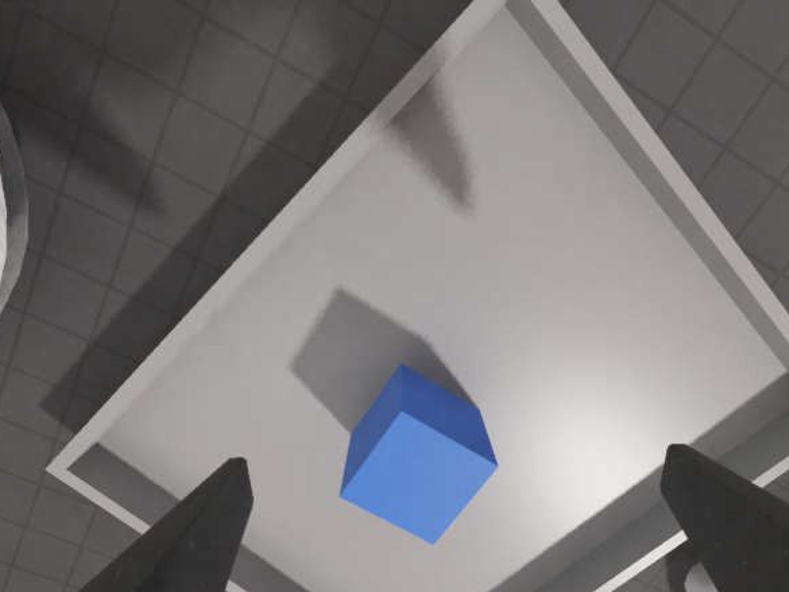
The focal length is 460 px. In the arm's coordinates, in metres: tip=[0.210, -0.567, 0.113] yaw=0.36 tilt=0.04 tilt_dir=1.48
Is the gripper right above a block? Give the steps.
Block: pixel (417, 456)
Spot straight below the gripper: (435, 358)
Offset right in the picture: about -0.009 m
Offset up in the picture: about -0.019 m
Picture right, in the arm's axes = (cos(yaw), sin(yaw)) = (cos(0.36), sin(0.36)) = (0.936, 0.352)
Picture up, in the arm's axes = (-sin(yaw), cos(yaw)) = (-0.352, 0.936)
Move = offset right * picture right + offset up * picture up = -0.009 * (0.936, 0.352) + (-0.019) * (-0.352, 0.936) = (-0.002, -0.021) m
New position = tip + move = (0.210, -0.567) + (-0.002, -0.021) = (0.208, -0.588) m
Distance to move = sqrt((-0.002)^2 + (-0.021)^2) = 0.021 m
Lined up (within 0.02 m)? 0.021 >= 0.02, so no
